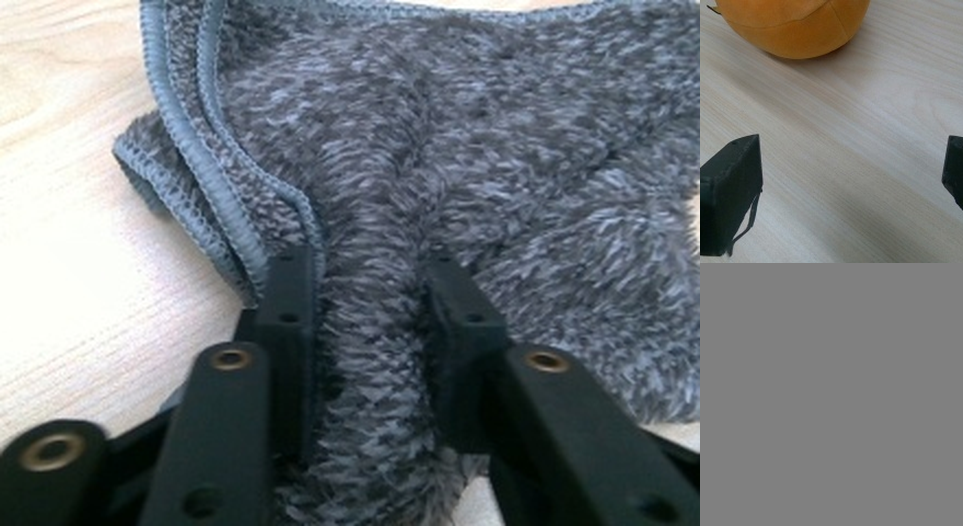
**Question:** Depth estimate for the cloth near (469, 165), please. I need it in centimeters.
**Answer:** 11.8 cm

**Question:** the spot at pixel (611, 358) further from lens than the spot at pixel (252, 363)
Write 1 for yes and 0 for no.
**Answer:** 1

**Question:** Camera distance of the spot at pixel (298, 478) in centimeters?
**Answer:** 8.0 cm

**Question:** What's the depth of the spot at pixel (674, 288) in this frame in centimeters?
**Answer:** 10.8 cm

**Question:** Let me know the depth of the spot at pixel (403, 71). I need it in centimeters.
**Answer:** 12.7 cm

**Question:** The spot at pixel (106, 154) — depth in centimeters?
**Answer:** 12.9 cm

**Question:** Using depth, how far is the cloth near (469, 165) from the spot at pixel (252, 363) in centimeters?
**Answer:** 7.6 cm

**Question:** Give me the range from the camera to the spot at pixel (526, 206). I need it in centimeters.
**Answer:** 11.6 cm

